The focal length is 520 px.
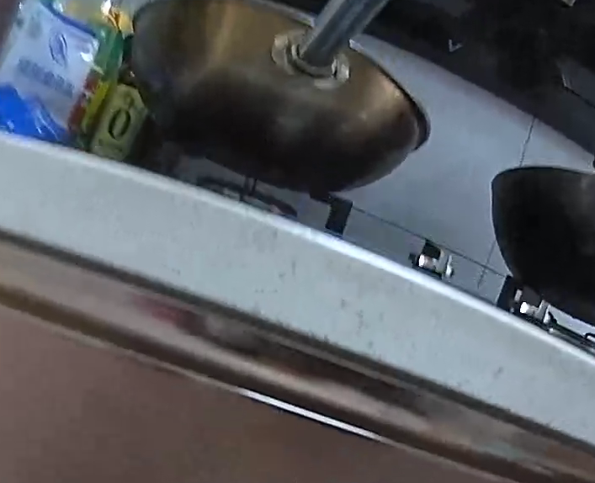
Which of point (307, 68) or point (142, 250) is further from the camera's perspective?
point (307, 68)

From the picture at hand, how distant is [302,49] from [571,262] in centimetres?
34.7

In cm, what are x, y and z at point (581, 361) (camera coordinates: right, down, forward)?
(15.6, 5.7, 24.6)

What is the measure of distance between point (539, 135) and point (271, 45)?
2.137 ft

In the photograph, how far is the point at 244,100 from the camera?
0.447 metres

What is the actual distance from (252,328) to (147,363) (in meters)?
0.054

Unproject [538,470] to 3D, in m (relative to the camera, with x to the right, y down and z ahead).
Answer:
(0.142, 0.123, 0.253)

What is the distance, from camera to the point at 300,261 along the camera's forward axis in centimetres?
23.4

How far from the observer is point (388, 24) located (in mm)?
795

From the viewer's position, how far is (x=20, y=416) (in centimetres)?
23.1

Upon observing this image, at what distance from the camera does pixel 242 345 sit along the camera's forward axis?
238 millimetres

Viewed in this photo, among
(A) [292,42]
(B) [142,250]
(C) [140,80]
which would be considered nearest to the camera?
(B) [142,250]

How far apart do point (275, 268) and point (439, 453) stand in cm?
13.0

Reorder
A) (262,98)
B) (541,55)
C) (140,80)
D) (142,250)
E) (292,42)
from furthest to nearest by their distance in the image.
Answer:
(541,55), (140,80), (262,98), (292,42), (142,250)

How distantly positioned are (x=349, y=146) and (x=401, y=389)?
0.292m

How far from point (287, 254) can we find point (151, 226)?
63 millimetres

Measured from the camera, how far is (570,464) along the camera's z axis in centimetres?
25.4

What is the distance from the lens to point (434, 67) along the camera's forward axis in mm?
846

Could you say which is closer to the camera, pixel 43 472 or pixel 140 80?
pixel 43 472

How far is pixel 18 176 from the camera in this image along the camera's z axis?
0.223m

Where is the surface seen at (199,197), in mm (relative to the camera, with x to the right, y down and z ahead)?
(-44, -21, 230)

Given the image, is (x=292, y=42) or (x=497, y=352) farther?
(x=292, y=42)

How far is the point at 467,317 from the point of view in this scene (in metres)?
0.240
